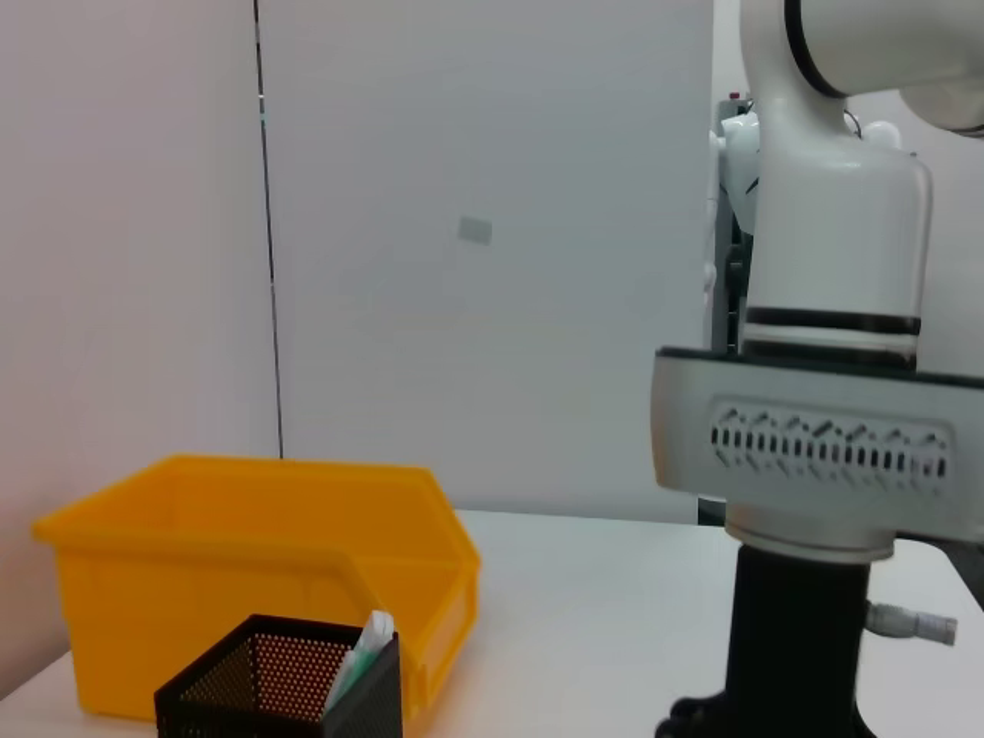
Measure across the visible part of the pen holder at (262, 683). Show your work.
Physical span ~ 8.7 cm
Edges: (176, 676), (398, 676)
Span in pixels = 398 - 176 = 222 px
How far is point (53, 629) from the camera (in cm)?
62.5
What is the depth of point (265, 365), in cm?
87.4
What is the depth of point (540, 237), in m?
0.829
